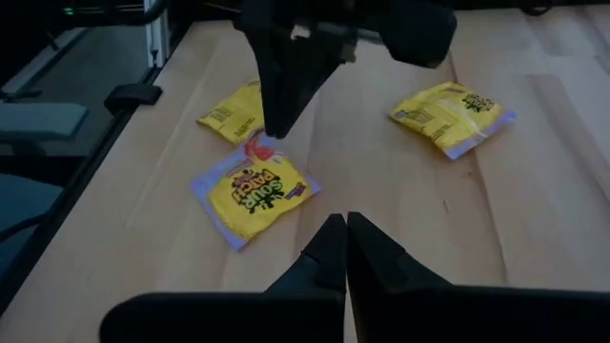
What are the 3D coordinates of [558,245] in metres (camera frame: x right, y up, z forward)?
(0.164, -0.047, 0.200)

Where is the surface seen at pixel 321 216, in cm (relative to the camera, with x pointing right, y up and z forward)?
(1.0, -3.2, 23.1)

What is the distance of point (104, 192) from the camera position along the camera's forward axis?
0.878ft

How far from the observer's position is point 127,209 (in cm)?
25.4

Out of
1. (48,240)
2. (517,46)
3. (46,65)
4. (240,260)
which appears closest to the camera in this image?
(240,260)

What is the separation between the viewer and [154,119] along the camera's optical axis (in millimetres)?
320

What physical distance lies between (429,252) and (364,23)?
15.2 cm

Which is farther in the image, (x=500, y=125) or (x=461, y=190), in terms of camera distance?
(x=500, y=125)

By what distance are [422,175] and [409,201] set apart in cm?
2.7

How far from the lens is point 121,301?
0.210 meters

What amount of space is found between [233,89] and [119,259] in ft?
0.655

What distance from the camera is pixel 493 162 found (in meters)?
0.244

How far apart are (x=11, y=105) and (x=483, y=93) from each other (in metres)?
0.908

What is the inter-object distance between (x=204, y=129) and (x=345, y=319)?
21.5cm

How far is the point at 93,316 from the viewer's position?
0.204m

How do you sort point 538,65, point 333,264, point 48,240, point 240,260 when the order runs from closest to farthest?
point 333,264
point 240,260
point 48,240
point 538,65

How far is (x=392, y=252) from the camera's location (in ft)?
0.244

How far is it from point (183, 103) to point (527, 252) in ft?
1.087

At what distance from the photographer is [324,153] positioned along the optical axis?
0.879 ft

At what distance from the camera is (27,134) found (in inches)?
25.05

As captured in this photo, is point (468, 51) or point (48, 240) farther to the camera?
point (468, 51)

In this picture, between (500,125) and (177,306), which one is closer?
(177,306)

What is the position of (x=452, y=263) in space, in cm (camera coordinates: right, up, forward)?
(9.4, -5.8, 20.1)
